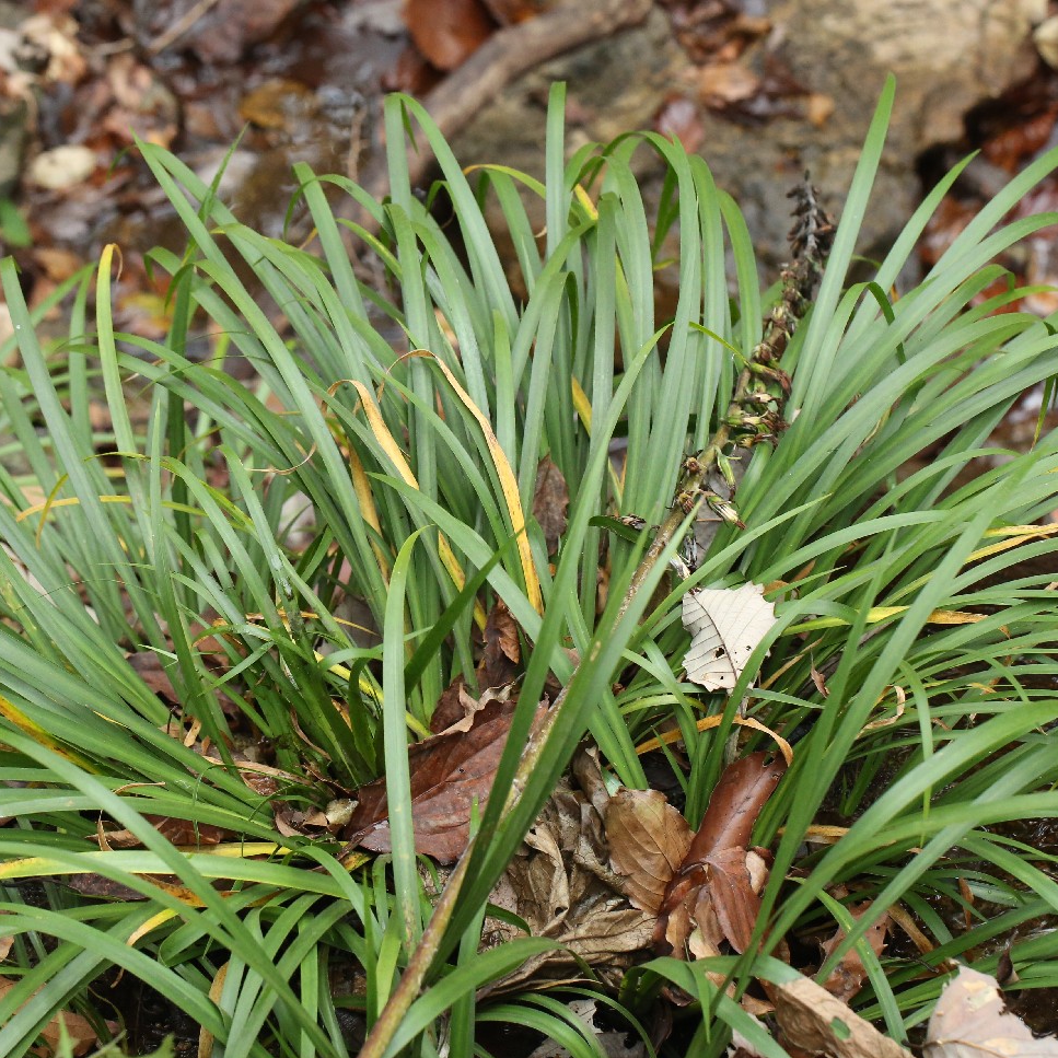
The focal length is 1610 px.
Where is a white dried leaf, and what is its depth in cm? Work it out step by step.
Pixel: (723, 632)
Edges: (698, 684), (748, 583)
Size in pixels = sqrt((748 - 698)**2 + (684 - 583)**2) = 113 px
Physical size ~ 3.8 cm
Depth = focal length * physical size / size in pixels = 1610 * 3.8 / 113 = 54.1 cm
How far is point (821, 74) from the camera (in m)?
1.240
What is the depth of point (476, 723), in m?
0.550
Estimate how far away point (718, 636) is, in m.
0.542
